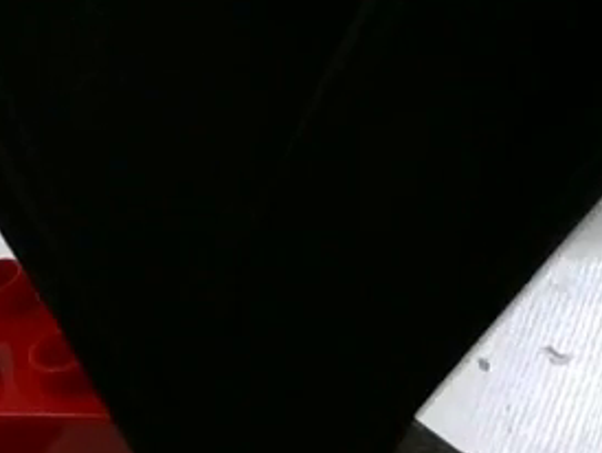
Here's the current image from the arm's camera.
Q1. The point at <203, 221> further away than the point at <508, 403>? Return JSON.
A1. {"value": false}

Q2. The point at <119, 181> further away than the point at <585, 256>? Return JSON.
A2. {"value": false}

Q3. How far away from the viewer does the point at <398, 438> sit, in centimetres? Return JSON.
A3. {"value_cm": 8.9}

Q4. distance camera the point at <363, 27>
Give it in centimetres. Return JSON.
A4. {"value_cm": 7.1}

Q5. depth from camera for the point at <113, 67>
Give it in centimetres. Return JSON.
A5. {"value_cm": 7.1}

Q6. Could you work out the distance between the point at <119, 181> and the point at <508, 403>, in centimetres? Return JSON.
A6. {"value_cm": 29.7}

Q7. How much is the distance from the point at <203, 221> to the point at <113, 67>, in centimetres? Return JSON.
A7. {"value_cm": 1.5}

